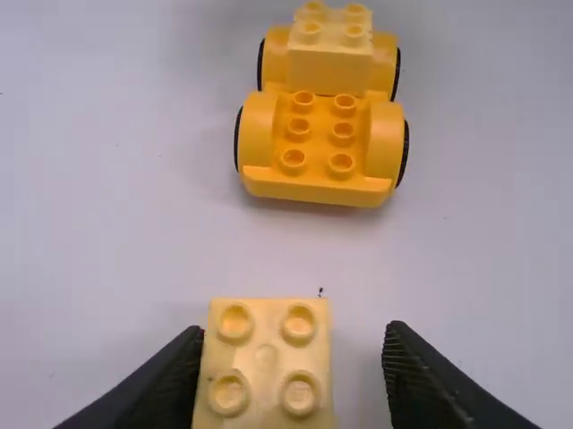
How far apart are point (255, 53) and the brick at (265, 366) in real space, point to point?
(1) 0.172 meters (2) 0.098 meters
1
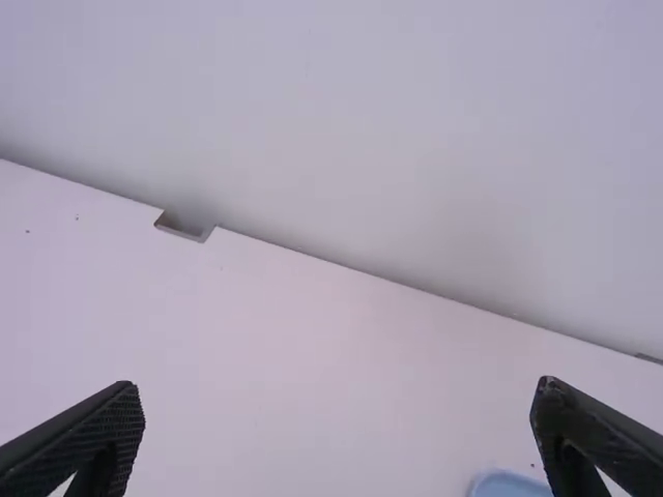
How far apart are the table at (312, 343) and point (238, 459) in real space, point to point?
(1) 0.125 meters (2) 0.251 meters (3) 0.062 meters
1
